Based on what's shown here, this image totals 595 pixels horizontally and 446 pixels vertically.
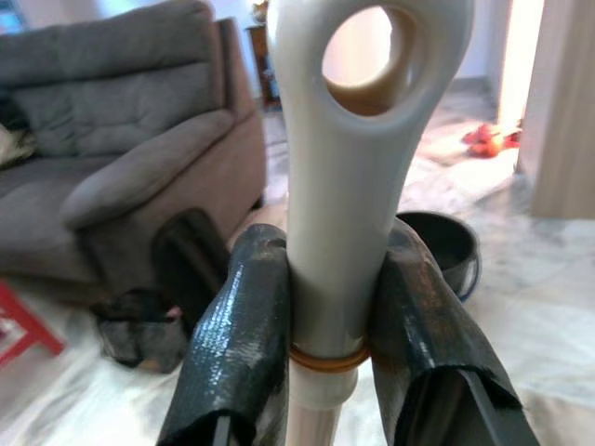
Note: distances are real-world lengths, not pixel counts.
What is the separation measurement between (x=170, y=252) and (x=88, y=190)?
0.247 m

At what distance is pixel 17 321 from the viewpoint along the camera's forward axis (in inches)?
43.18

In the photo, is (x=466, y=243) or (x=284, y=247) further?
(x=466, y=243)

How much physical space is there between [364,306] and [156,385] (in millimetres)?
1134

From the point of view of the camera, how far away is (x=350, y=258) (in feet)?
0.235

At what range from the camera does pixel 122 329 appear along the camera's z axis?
100.4 centimetres

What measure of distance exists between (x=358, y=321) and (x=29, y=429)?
4.261 feet

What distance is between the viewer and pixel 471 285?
3.101 feet

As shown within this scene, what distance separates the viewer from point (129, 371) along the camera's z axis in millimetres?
1104

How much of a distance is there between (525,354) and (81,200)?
116.3cm

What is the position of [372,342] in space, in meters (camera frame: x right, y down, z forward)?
(0.016, 0.027, 0.085)

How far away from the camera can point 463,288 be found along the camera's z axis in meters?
0.937

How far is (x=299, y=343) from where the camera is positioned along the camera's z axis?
0.277 ft

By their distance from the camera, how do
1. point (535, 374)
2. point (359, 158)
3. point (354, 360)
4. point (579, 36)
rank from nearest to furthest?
point (359, 158) < point (354, 360) < point (535, 374) < point (579, 36)

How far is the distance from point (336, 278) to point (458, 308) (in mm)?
23

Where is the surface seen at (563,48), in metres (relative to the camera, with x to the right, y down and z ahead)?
(0.771, -0.504, 1.103)

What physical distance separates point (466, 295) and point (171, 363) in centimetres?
81.4

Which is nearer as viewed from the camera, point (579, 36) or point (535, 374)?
point (535, 374)

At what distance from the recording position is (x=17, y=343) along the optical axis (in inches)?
42.37

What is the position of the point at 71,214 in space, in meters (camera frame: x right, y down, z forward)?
(-0.562, -0.018, 0.929)

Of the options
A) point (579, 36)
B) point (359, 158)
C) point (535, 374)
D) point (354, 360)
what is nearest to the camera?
point (359, 158)

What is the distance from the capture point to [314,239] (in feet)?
0.232

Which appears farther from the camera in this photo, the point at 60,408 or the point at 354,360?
the point at 60,408
